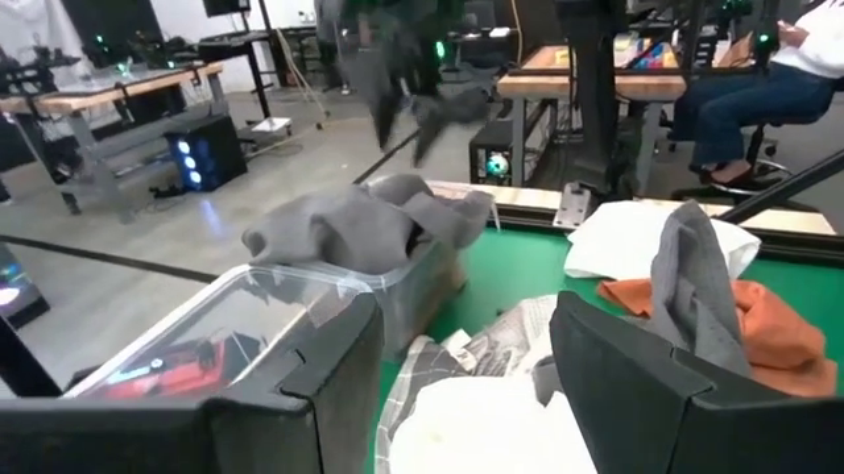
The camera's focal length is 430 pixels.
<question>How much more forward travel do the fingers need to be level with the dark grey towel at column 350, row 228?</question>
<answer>roughly 15.3 inches</answer>
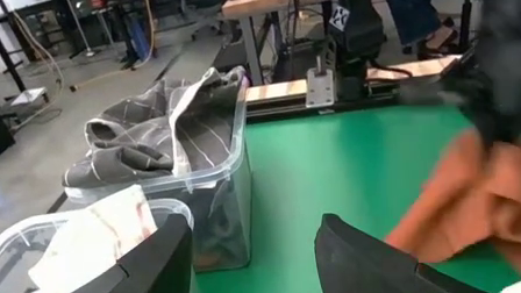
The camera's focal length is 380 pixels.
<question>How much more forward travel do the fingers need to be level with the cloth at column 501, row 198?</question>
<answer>roughly 9.2 inches</answer>
